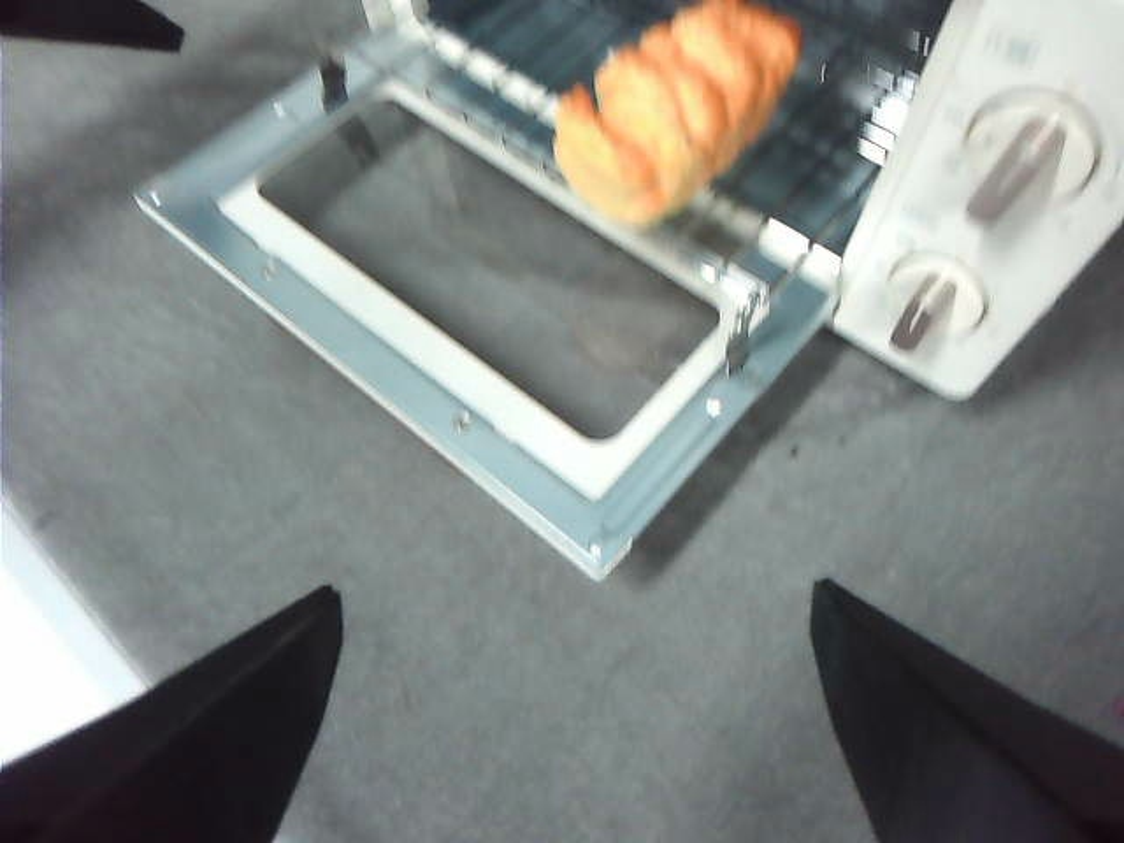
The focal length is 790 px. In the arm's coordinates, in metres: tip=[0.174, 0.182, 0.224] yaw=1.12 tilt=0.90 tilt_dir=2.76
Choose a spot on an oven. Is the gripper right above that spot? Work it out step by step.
Oven: at (926, 188)
Where the gripper would land: (617, 770)
Offset right in the picture ~ 0.110 m
Offset up in the picture ~ 0.165 m
Picture right, in the arm's axes = (cos(yaw), sin(yaw)) = (cos(1.12), sin(1.12)) = (0.436, 0.900)
Picture up, in the arm's axes = (-sin(yaw), cos(yaw)) = (-0.900, 0.436)
Move = offset right * picture right + offset up * picture up = 0.110 * (0.436, 0.900) + 0.165 * (-0.900, 0.436) = (-0.101, 0.171) m
Goal = tip + move = (0.174, 0.182) + (-0.101, 0.171) = (0.073, 0.353) m
Length of the move = sqrt((-0.101)**2 + 0.171**2) = 0.199 m
Lined up (within 0.02 m)? 0.199 >= 0.02, so no
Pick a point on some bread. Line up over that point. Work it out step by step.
Bread: at (689, 95)
Where the gripper would land: (617, 770)
Offset right in the picture ~ 0.034 m
Offset up in the picture ~ 0.213 m
Picture right, in the arm's axes = (cos(yaw), sin(yaw)) = (cos(1.12), sin(1.12)) = (0.436, 0.900)
Picture up, in the arm's axes = (-sin(yaw), cos(yaw)) = (-0.900, 0.436)
Move = offset right * picture right + offset up * picture up = 0.034 * (0.436, 0.900) + 0.213 * (-0.900, 0.436) = (-0.177, 0.123) m
Goal = tip + move = (0.174, 0.182) + (-0.177, 0.123) = (-0.003, 0.305) m
Length of the move = sqrt((-0.177)**2 + 0.123**2) = 0.216 m
Lined up before the move (within 0.02 m)? 0.216 >= 0.02, so no
